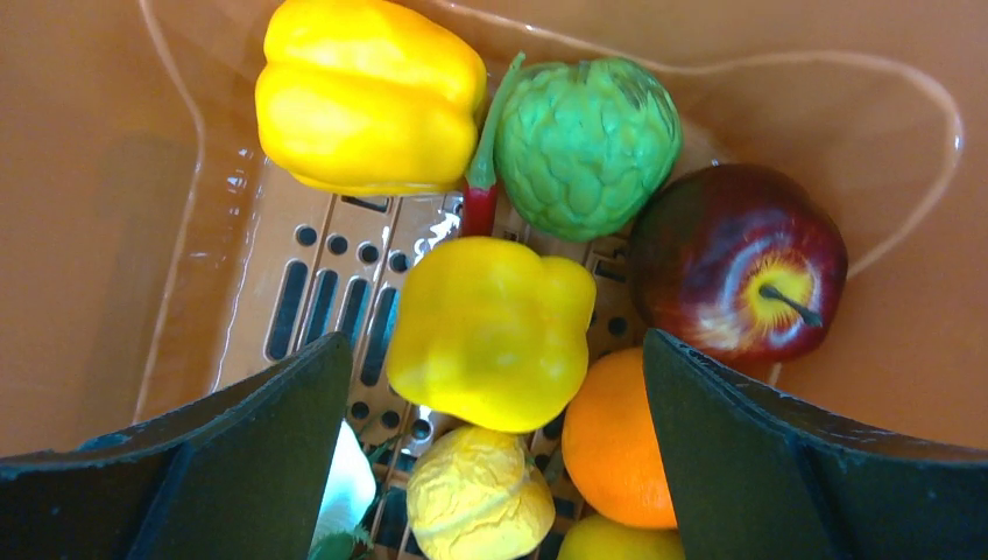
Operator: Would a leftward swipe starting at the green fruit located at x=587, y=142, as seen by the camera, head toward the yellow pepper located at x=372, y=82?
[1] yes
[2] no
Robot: [1]
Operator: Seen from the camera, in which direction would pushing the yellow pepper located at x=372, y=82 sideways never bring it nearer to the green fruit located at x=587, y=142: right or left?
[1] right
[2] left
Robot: [2]
